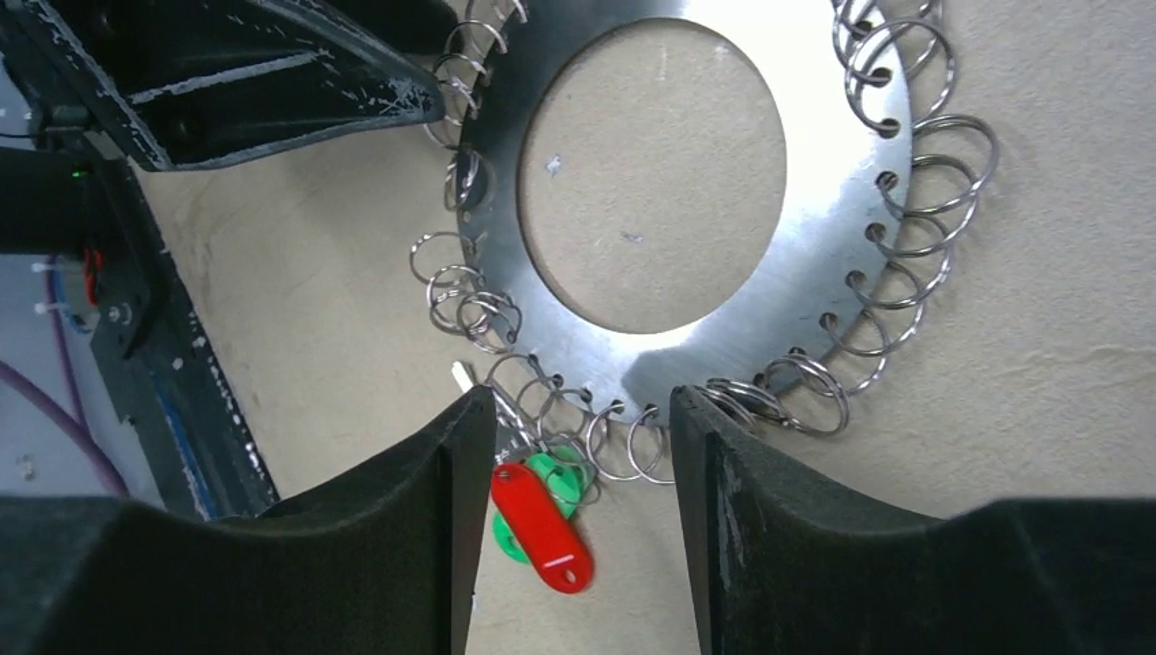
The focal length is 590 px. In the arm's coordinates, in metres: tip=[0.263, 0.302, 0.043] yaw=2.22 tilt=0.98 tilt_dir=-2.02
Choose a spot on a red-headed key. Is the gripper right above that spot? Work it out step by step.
Red-headed key: at (551, 545)
Where the gripper would land: (643, 383)
Offset right in the image: about -0.031 m
Offset up in the image: about -0.054 m
Image right, in the arm's axes = (cos(yaw), sin(yaw)) = (cos(2.22), sin(2.22)) = (-0.605, 0.797)
Image up, in the arm's axes = (-sin(yaw), cos(yaw)) = (-0.797, -0.605)
Move = offset right * image right + offset up * image up = -0.031 * (-0.605, 0.797) + (-0.054) * (-0.797, -0.605) = (0.062, 0.008) m
Target = tip + move = (0.263, 0.302) + (0.062, 0.008) = (0.325, 0.310) m
Length of the move = sqrt(0.062^2 + 0.008^2) = 0.063 m
Lined up (within 0.02 m)? 0.063 >= 0.02, so no
